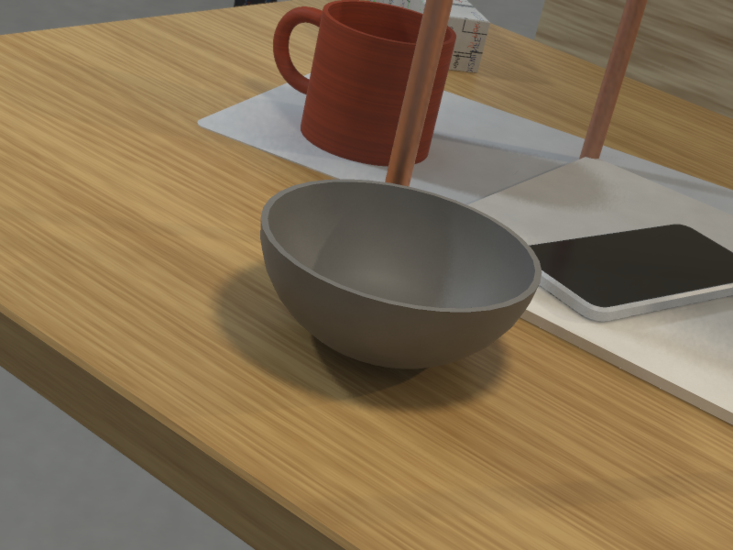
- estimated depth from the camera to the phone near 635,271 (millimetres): 660
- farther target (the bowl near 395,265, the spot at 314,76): spot at 314,76
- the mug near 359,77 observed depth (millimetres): 733
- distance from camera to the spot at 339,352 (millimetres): 542
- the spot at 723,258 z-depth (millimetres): 701
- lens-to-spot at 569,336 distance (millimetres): 604
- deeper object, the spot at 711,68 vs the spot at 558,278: spot at 711,68
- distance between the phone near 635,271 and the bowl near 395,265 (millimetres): 136
